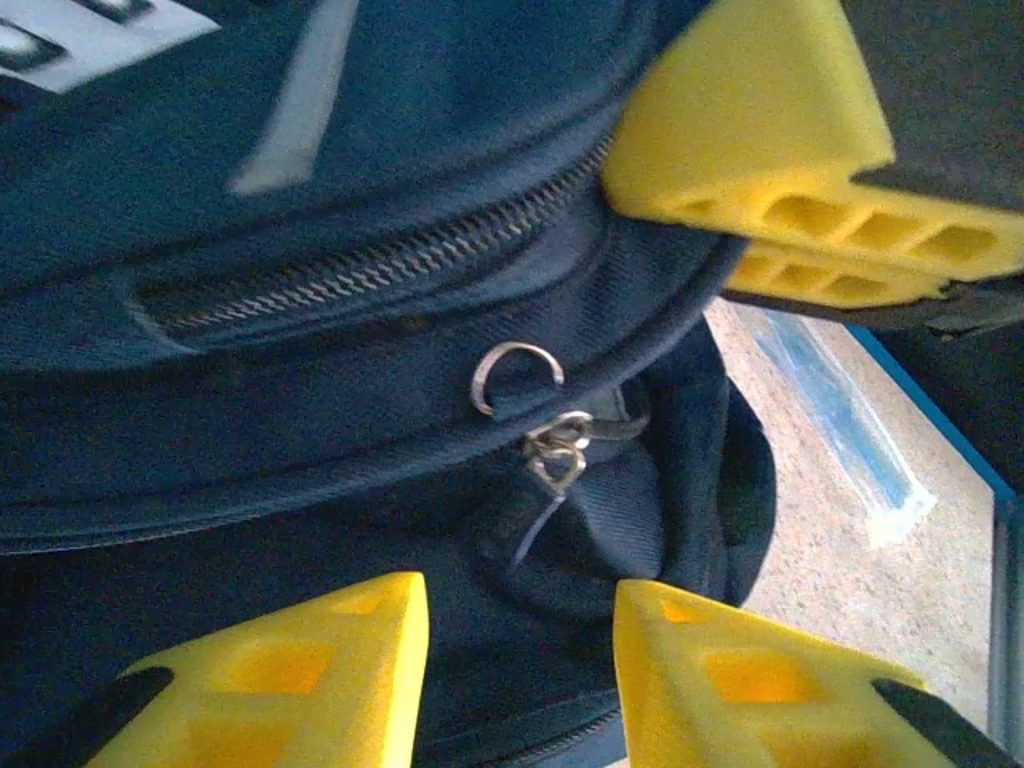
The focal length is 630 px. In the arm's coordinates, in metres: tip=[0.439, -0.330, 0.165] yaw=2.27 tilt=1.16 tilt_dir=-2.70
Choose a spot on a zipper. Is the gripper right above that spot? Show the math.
Zipper: pixel (279, 296)
Where the gripper would land: (290, 719)
Offset right in the picture ~ -0.047 m
Offset up in the picture ~ 0.026 m
Picture right, in the arm's axes = (cos(yaw), sin(yaw)) = (cos(2.27), sin(2.27)) = (-0.644, 0.765)
Picture up, in the arm's axes = (-sin(yaw), cos(yaw)) = (-0.765, -0.644)
Move = offset right * picture right + offset up * picture up = -0.047 * (-0.644, 0.765) + 0.026 * (-0.765, -0.644) = (0.010, -0.053) m
Goal = tip + move = (0.439, -0.330) + (0.010, -0.053) = (0.449, -0.383) m
Distance to move = sqrt(0.010**2 + (-0.053)**2) = 0.054 m
Lined up (within 0.02 m)? 0.054 >= 0.02, so no
